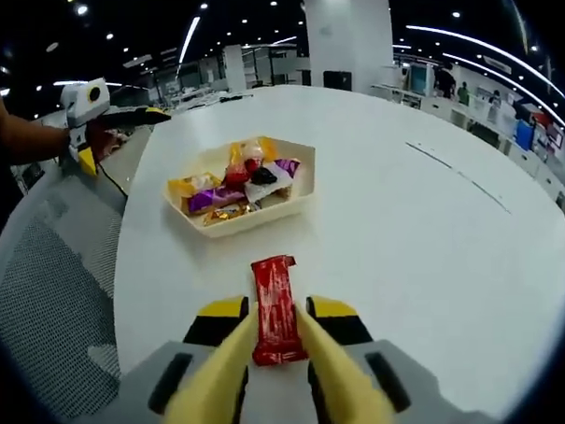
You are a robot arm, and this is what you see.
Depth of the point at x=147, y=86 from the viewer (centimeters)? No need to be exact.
Somewhere near 402 cm.
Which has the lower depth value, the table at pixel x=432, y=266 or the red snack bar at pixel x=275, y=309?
The red snack bar, it seems.
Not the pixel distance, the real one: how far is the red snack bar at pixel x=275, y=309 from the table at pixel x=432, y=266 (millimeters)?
Looks like 156 mm.
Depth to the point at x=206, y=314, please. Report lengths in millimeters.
82 mm or so.
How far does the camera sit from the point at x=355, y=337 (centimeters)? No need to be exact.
It's roughly 6 cm from the lens.
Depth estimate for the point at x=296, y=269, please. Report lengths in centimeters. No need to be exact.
I'd say 17 cm.
